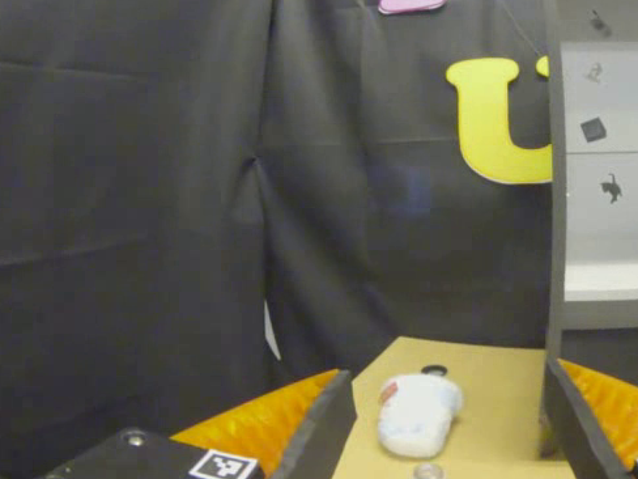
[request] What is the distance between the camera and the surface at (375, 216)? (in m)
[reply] 1.050 m
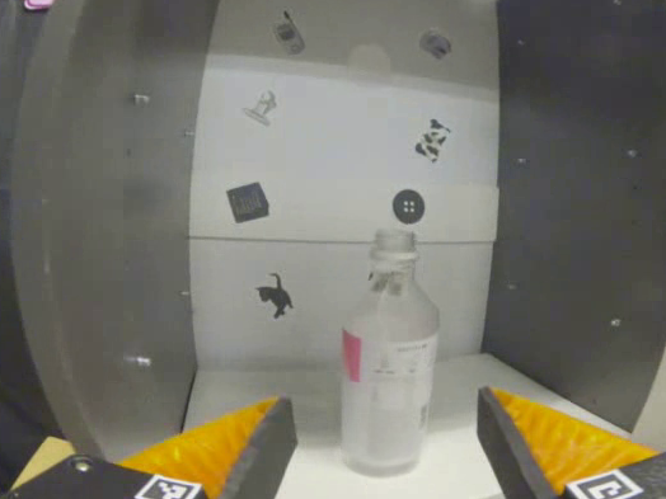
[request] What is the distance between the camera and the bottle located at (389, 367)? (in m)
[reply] 0.245 m
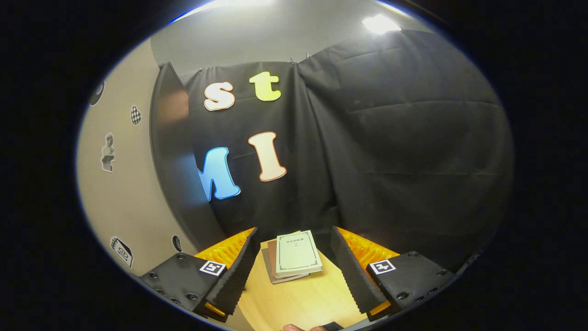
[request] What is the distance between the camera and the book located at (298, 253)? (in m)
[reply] 0.493 m
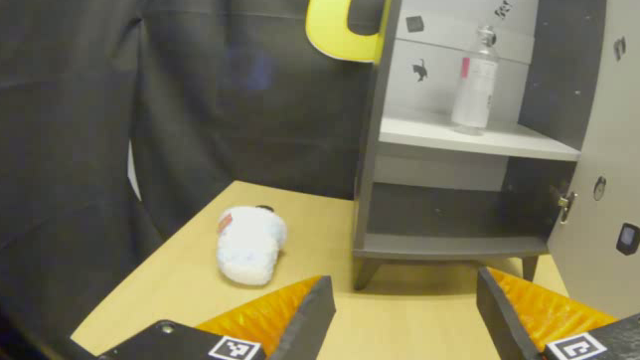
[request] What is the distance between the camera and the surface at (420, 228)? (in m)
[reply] 0.584 m
